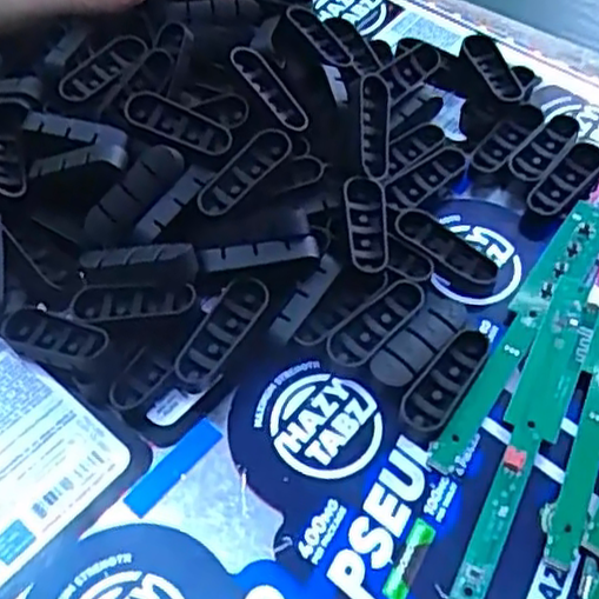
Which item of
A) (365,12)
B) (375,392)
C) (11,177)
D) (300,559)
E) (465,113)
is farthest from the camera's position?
(365,12)

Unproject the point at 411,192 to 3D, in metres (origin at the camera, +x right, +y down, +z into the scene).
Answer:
(0.049, -0.047, 0.341)

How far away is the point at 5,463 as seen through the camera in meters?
0.281

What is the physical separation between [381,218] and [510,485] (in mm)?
115

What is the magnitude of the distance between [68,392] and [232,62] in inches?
6.11

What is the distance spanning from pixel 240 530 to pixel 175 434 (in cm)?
4.3

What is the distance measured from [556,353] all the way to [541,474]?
47mm

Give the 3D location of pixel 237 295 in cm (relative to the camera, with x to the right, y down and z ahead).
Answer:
(-2.4, -0.1, 29.9)

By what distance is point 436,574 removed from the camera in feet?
0.854

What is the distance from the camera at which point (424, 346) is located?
0.296m

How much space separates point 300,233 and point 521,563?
0.137m

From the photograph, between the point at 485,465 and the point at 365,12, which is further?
the point at 365,12

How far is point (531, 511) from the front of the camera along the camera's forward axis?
27.3 centimetres

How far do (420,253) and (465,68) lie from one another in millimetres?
109

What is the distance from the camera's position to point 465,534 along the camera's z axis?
26.7 cm

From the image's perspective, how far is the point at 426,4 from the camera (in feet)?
1.375

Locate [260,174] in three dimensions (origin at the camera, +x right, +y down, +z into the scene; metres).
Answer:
(-0.016, -0.051, 0.320)

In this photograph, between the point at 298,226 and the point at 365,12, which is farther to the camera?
the point at 365,12

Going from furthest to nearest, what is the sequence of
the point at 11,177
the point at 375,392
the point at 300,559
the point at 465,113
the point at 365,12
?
1. the point at 365,12
2. the point at 465,113
3. the point at 11,177
4. the point at 375,392
5. the point at 300,559

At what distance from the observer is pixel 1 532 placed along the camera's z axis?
266 millimetres

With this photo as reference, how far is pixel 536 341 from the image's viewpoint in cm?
30.2

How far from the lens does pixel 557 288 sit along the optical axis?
313 mm

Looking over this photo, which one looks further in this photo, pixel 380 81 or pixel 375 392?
pixel 380 81
